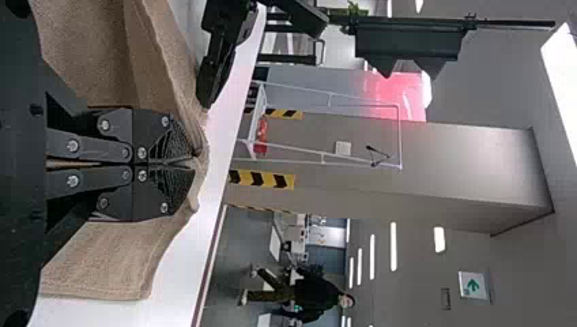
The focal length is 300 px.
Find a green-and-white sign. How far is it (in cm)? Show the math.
Location: (471, 279)
Endpoints: (460, 284), (486, 287)
Size in pixels = sqrt((486 - 460)^2 + (287 - 284)^2) = 26 px
Real size ≈ 23.1 cm
Depth = focal length * real size / size in pixels = 300 * 23.1 / 26 = 266.5 cm
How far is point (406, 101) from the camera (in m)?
2.649
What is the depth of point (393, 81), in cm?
275.2
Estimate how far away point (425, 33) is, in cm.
203.5
